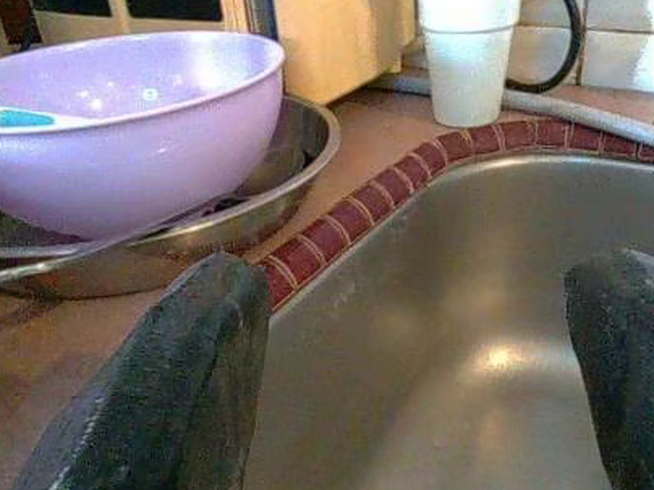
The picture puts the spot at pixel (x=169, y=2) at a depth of 35.6cm.
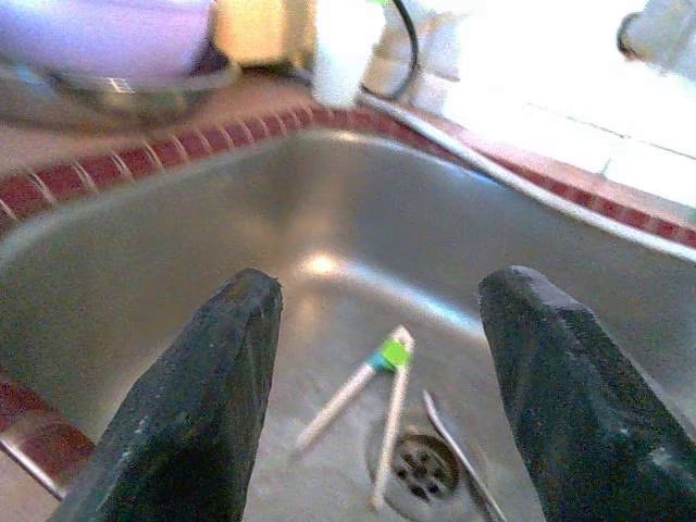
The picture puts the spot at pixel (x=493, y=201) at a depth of 35.1cm.
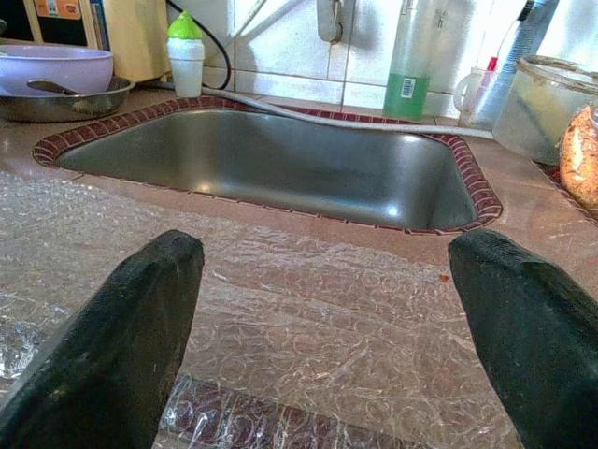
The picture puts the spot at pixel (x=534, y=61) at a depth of 45.7cm.
